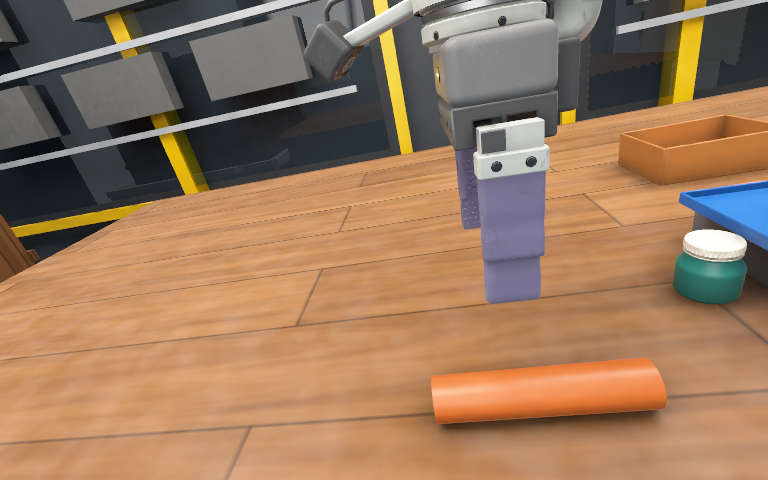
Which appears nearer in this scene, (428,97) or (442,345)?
(442,345)

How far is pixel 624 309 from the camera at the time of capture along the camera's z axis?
36.6cm

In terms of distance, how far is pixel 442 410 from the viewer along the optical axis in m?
0.277

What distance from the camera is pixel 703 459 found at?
0.234 metres

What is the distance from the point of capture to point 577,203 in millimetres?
605

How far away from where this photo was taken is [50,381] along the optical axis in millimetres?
457

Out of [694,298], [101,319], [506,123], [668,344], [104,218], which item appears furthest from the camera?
[104,218]

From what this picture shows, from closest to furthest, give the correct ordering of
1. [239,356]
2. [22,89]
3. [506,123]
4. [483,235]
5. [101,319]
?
[506,123] < [483,235] < [239,356] < [101,319] < [22,89]

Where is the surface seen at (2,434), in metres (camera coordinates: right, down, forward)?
(-0.405, 0.206, 0.388)

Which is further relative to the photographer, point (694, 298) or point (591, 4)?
point (694, 298)

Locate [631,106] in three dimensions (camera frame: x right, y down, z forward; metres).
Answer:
(1.208, -0.652, 1.785)

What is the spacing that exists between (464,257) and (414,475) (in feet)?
1.023

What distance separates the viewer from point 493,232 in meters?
0.180

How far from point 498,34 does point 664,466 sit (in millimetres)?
279

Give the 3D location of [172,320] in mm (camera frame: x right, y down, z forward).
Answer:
(-307, 117, 531)

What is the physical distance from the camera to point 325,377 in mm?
367

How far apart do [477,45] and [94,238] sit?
4.056 ft

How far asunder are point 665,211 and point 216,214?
3.239 feet

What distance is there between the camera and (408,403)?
318 mm

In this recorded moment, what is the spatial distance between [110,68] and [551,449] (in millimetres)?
2272

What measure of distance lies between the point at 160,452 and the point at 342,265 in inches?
12.67

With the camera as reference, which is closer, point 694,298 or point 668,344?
point 668,344

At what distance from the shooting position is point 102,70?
1751 millimetres
